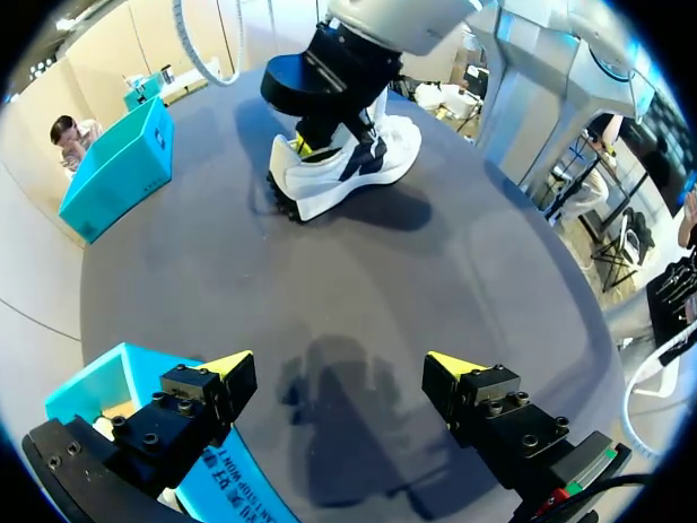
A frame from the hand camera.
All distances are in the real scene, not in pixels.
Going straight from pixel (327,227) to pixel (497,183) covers 14 inches.
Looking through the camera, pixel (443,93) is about 73 inches away.
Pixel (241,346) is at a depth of 10 inches.
